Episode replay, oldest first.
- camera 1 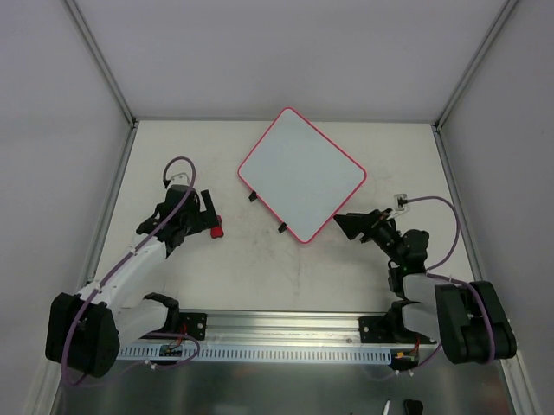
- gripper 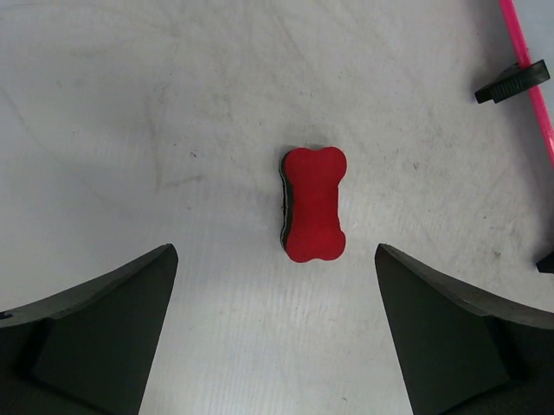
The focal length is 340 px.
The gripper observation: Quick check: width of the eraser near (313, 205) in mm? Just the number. 36
